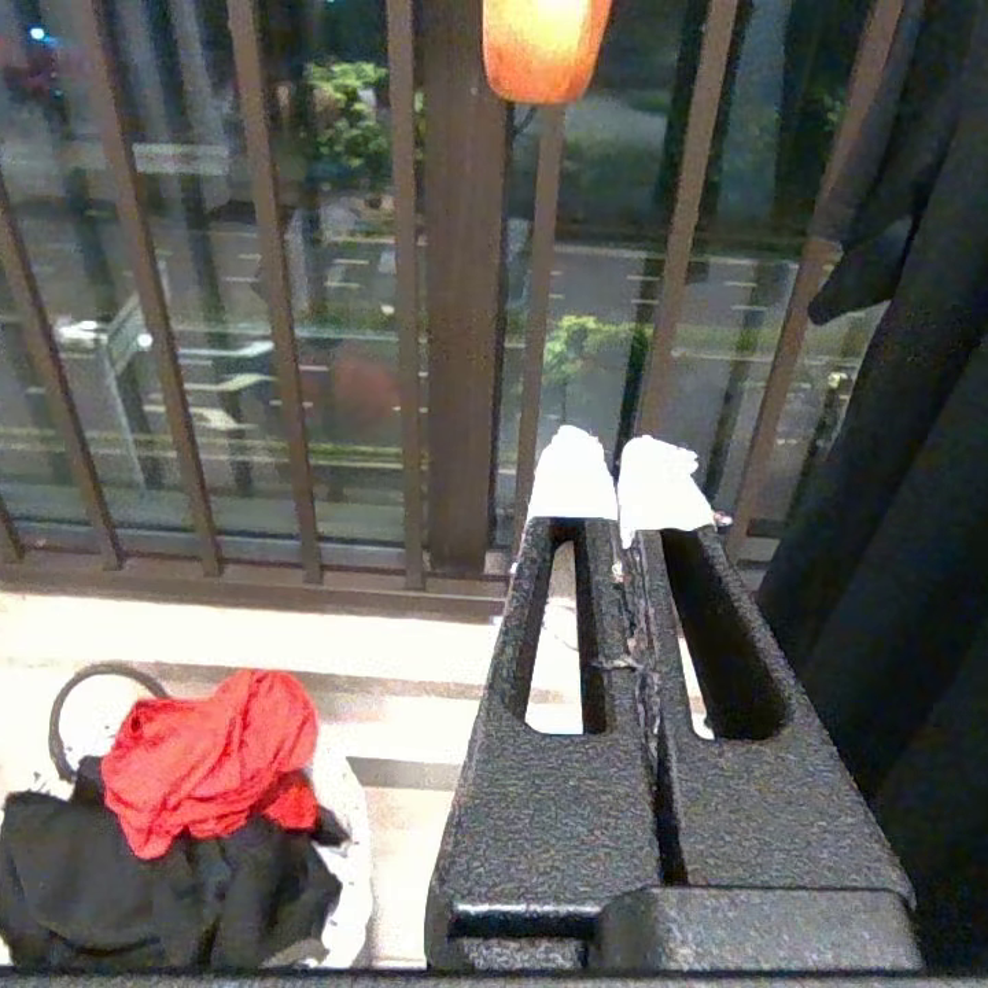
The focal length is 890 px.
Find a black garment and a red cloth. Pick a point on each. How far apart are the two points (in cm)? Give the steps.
Black garment: at (212, 907), depth ≈ 81.5 cm
Red cloth: at (199, 770), depth ≈ 86.7 cm
Offset across the image ≈ 11.6 cm
Depth offset = 86.7 − 81.5 = 5.2 cm
Total distance = √(offset across the image² + depth offset²) = √(11.6² + 5.2²) = 12.7 cm
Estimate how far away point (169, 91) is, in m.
0.793
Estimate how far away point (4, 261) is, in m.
0.911
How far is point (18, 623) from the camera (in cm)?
115.1
